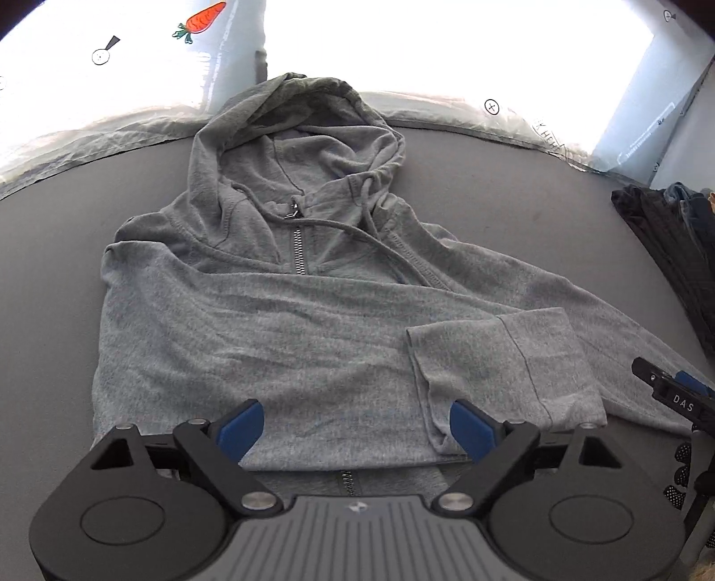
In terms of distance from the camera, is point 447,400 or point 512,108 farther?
point 512,108

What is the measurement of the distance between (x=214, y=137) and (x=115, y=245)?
0.14 m

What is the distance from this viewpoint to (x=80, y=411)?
0.17 m

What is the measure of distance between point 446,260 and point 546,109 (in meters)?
0.44

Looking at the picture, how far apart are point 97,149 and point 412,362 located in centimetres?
48.9

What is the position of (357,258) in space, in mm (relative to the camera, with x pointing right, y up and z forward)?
(1, 53, 260)

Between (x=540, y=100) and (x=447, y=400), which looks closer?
(x=447, y=400)

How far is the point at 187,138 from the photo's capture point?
1.136 feet

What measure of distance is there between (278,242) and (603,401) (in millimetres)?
314

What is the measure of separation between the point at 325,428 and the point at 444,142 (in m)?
0.42

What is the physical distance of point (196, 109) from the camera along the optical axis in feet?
1.12

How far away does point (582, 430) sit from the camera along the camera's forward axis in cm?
8.1

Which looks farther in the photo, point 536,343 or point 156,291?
point 536,343

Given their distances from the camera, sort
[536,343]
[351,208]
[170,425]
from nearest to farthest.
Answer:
[170,425] < [536,343] < [351,208]

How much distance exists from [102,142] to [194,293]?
344mm

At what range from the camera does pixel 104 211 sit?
0.27m

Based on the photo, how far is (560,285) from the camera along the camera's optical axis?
11.18 inches

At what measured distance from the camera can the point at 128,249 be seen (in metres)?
0.21

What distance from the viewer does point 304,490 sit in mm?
174

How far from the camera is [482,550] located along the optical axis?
0.04m

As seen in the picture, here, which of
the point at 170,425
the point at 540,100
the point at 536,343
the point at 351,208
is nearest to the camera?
the point at 170,425

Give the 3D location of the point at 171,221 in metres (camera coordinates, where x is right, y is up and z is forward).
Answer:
(-0.155, 0.087, 0.239)

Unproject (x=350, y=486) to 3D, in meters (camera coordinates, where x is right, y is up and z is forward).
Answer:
(-0.004, -0.093, 0.179)
